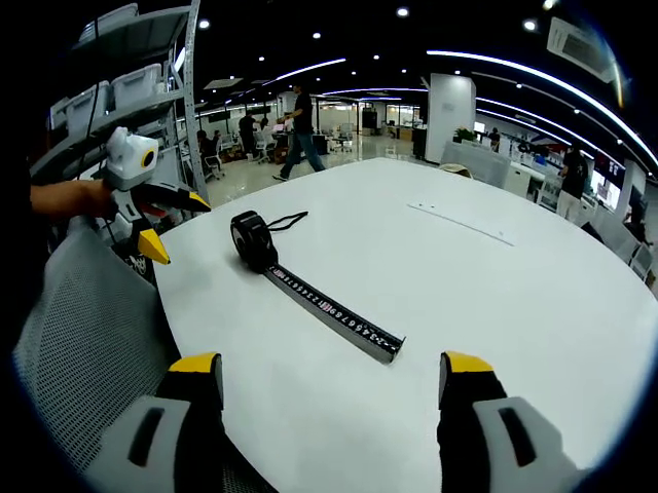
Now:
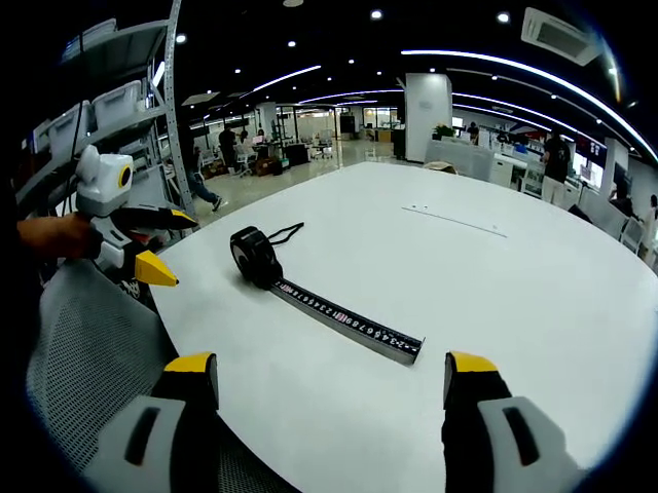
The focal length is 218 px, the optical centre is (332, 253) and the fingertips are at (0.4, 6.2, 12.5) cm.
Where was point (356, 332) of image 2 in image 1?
[338, 323]
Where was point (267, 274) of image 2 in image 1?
[262, 258]
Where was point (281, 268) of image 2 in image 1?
[276, 253]
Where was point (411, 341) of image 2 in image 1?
[391, 339]
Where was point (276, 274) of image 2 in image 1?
[271, 259]
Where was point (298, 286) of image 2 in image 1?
[290, 272]
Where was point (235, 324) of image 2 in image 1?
[228, 305]
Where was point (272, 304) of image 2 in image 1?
[265, 288]
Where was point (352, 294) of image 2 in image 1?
[346, 286]
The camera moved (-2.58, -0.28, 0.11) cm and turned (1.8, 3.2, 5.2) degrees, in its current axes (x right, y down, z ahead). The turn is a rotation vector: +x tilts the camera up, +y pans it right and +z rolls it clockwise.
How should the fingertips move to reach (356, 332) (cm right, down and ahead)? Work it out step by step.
Same point in image 1: (338, 323)
Lens distortion: small
Without the rotation = (338, 323) rotated by (-1.8, -3.2, -5.2) degrees = (333, 330)
Parallax in x = 333 - 356 = -23 px
Pixels from centre = 333 - 332 = 1 px
Depth = (focal length · move right - pixels from centre · move ahead) / parallax = (218 · (-2.58) - 1 · 0.11) / (-23) = (-562.44 - 0.11) / (-23) = -562.55 / (-23) = 24.5 cm
Right of the camera ≈ 2.8 cm
Down from the camera ≈ 9.2 cm
Offset = (right, down, depth) - fingertips = (2.8, 9.2, 24.5) - (0.4, 6.2, 12.5) = (2.4, 3.0, 12.0) cm
Would closing now pinch that exact spot? no
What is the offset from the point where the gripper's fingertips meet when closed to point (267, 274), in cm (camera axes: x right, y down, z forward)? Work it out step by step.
Same point in image 1: (262, 258)
Lens distortion: small
Without the rotation = (262, 258) rotated by (-1.8, -3.2, -5.2) degrees = (249, 272)
Parallax in x = 249 - 267 = -18 px
Pixels from centre = 249 - 332 = -83 px
Depth = (focal length · move right - pixels from centre · move ahead) / parallax = (218 · (-2.58) - (-83) · 0.11) / (-18) = (-562.44 - (-9.13)) / (-18) = -553.31 / (-18) = 30.7 cm
Right of the camera ≈ -9.5 cm
Down from the camera ≈ 3.0 cm
Offset = (right, down, depth) - fingertips = (-9.5, 3.0, 30.7) - (0.4, 6.2, 12.5) = (-9.9, -3.2, 18.2) cm
Would closing now pinch that exact spot? no
